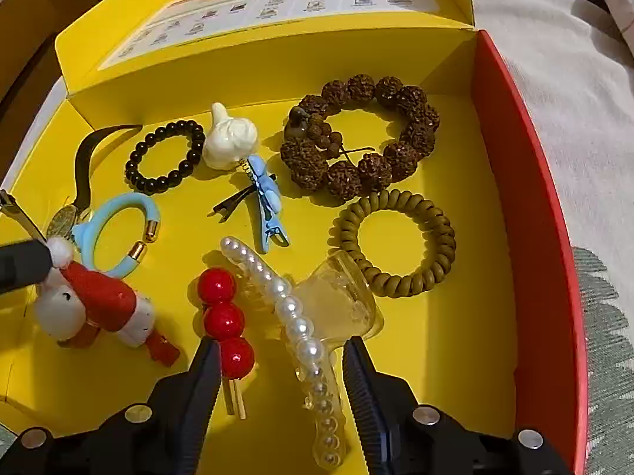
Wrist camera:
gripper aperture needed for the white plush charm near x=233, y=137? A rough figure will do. 0.03 metres.
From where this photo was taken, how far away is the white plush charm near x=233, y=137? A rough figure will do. 0.20 metres.
